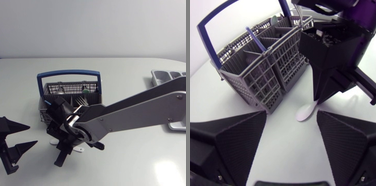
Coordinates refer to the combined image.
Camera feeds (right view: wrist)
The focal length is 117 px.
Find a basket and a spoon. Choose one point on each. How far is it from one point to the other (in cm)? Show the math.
Basket: pixel (263, 62), depth ≈ 16.9 cm
Spoon: pixel (306, 110), depth ≈ 22.1 cm
Gap in the image plane ≈ 11.0 cm
Depth gap = 22.1 - 16.9 = 5.2 cm
Total distance = √(gap in the image plane² + depth gap²) = √(11.0² + 5.2²) = 12.2 cm
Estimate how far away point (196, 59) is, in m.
0.50
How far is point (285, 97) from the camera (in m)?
0.26
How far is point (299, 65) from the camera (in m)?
0.25
